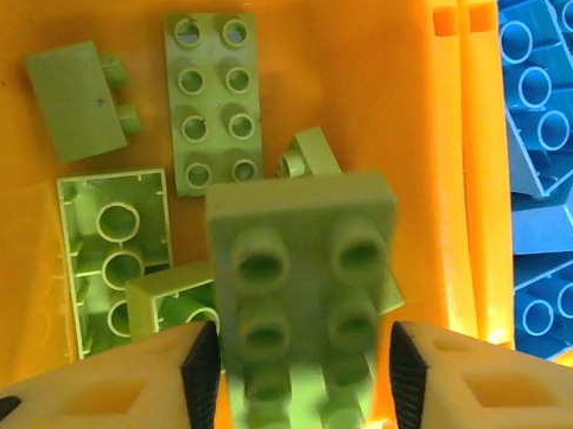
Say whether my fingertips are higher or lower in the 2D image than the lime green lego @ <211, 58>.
The fingertips are lower in the 2D image.
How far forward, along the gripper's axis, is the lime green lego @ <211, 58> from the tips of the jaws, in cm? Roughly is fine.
Only counting the approach direction, the lime green lego @ <211, 58> is forward of the fingertip plane by 9 cm.
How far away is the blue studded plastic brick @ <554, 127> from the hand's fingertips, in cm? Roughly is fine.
The blue studded plastic brick @ <554, 127> sits 11 cm from the gripper's fingertips.
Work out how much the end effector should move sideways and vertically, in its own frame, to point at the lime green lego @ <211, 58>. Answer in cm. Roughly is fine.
Aligning the claw with the lime green lego @ <211, 58> in gripper coordinates takes 3 cm left and 4 cm up.
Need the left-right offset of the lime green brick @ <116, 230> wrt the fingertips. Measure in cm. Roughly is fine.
Compared with the fingertips, the lime green brick @ <116, 230> sits off to the side by 6 cm left.
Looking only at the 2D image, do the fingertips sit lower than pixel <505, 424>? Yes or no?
No.
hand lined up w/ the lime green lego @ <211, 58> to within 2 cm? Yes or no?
No
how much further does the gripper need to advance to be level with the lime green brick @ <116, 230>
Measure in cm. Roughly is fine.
Along where the gripper points, the separation between its tips and the lime green brick @ <116, 230> is 5 cm.
